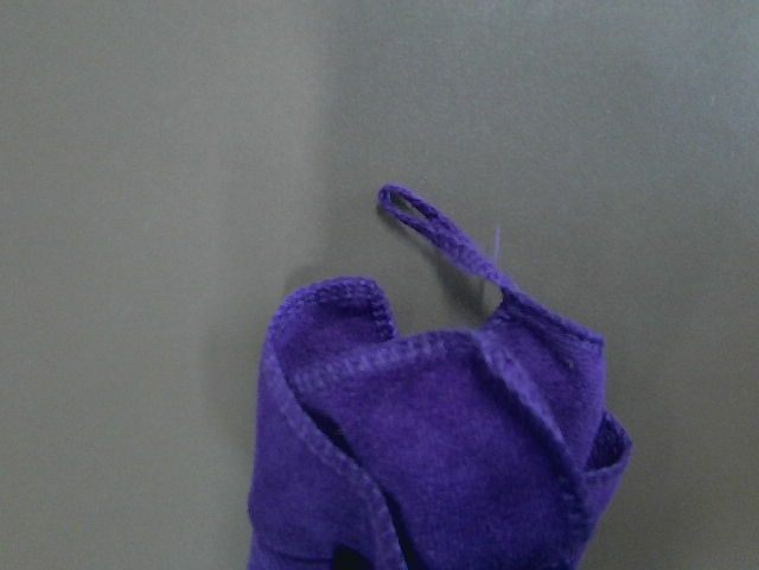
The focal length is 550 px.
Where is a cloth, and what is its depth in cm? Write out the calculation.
Position in the image: (435, 450)
Opposite edges: (260, 377), (604, 377)
Span in the image = 604 - 260 = 344 px
True span: about 8.8 cm
Distance = focal length * true span / span in the image = 550 * 8.8 / 344 = 14.1 cm
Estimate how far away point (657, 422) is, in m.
0.162
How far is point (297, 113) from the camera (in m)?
0.163
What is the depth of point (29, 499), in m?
0.182
